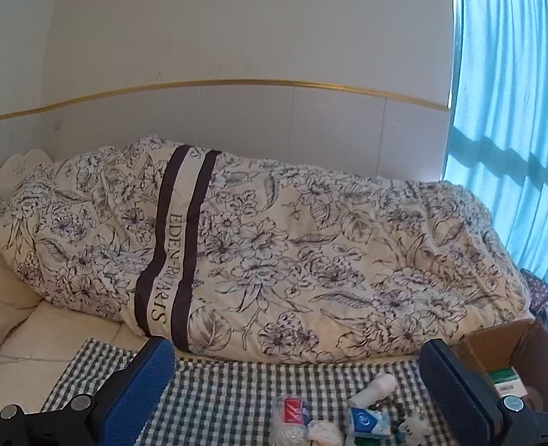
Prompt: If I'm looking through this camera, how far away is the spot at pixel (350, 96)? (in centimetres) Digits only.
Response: 115.7

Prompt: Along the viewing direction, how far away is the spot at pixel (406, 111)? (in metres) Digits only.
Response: 1.163

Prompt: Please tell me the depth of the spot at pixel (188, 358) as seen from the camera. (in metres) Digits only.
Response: 0.547

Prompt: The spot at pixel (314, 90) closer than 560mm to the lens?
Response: no

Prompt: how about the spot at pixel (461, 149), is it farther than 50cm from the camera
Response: yes

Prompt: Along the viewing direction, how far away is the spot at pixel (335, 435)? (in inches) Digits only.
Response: 14.3

